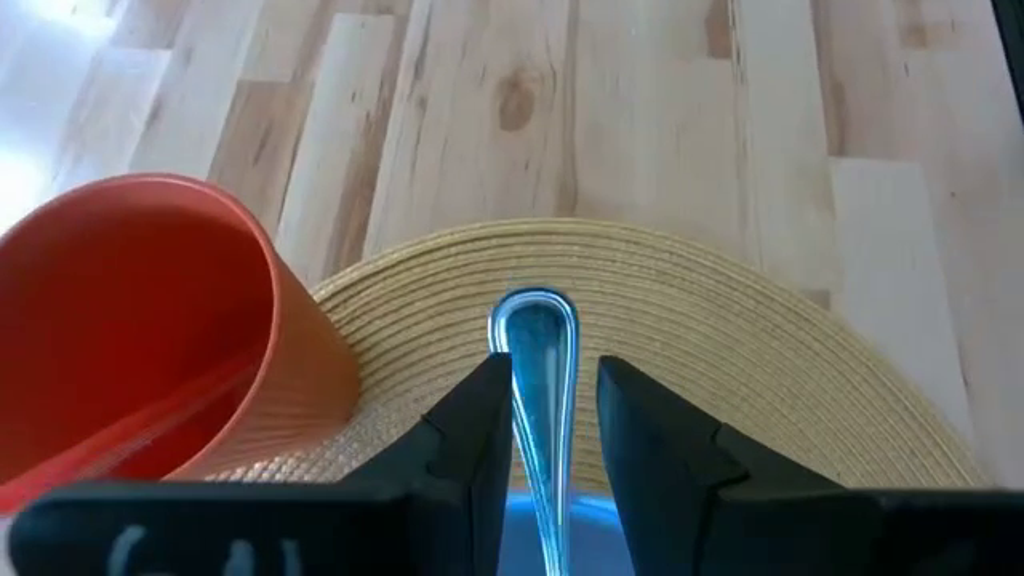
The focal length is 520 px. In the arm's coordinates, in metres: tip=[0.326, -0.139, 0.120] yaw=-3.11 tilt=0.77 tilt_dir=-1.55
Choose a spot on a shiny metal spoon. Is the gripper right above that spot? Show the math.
Shiny metal spoon: pixel (535, 322)
Where the gripper would land: (559, 394)
Gap right in the image ≈ -0.005 m
Gap up in the image ≈ 0.017 m
Image right, in the arm's axes = (cos(yaw), sin(yaw)) = (cos(-3.11), sin(-3.11)) = (-1.000, -0.032)
Image up, in the arm's axes = (-sin(yaw), cos(yaw)) = (0.032, -1.000)
Move = gap right × image right + gap up × image up = -0.005 × (-1.000, -0.032) + 0.017 × (0.032, -1.000) = (0.006, -0.017) m
Target = tip + move = (0.326, -0.139) + (0.006, -0.017) = (0.332, -0.156) m
Length of the move = √(0.006² + (-0.017)²) = 0.018 m
Lined up (within 0.02 m)? 0.018 < 0.02, so yes
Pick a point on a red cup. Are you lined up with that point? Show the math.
Red cup: pixel (165, 325)
Where the gripper would land: (559, 394)
Gap right in the image ≈ -0.129 m
Gap up in the image ≈ 0.034 m
Image right, in the arm's axes = (cos(yaw), sin(yaw)) = (cos(-3.11), sin(-3.11)) = (-1.000, -0.032)
Image up, in the arm's axes = (-sin(yaw), cos(yaw)) = (0.032, -1.000)
Move = gap right × image right + gap up × image up = -0.129 × (-1.000, -0.032) + 0.034 × (0.032, -1.000) = (0.130, -0.030) m
Target = tip + move = (0.326, -0.139) + (0.130, -0.030) = (0.456, -0.169) m
Length of the move = √(0.130² + (-0.030)²) = 0.133 m
Lined up (within 0.02 m)? 0.133 ≥ 0.02, so no
